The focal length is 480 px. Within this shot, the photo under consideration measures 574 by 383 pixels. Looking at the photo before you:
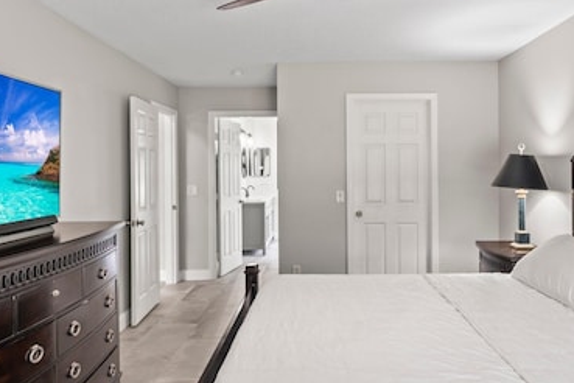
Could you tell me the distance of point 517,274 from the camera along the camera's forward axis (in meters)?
2.79

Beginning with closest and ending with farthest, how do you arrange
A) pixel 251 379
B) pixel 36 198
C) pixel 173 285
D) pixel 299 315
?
1. pixel 251 379
2. pixel 299 315
3. pixel 36 198
4. pixel 173 285

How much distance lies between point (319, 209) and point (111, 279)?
90.2 inches

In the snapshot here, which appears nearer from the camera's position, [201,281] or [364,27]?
[364,27]

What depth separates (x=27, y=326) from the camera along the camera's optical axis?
2.13 meters

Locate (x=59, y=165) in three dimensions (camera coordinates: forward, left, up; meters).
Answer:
(3.18, 1.43, 0.17)

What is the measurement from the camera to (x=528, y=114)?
3938 millimetres

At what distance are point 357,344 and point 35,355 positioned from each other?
1.37 metres

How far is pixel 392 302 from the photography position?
2.43 m

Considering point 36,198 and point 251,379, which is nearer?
point 251,379

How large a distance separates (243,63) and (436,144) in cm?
206

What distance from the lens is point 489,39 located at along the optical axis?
375 centimetres

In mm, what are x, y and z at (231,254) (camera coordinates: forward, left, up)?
(6402, 703, -803)

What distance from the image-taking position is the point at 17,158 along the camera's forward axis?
8.75 ft

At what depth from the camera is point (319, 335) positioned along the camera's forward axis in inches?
78.8

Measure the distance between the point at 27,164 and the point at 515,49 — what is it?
3841 millimetres

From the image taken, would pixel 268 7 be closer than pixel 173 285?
Yes

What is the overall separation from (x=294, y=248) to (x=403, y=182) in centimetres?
127

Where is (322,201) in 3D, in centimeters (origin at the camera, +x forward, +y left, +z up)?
(479, -37, -9)

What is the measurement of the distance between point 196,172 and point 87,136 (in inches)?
92.7

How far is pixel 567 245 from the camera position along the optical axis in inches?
99.8

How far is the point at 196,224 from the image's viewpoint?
6.08m

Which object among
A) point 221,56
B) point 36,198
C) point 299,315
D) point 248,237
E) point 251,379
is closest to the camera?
point 251,379
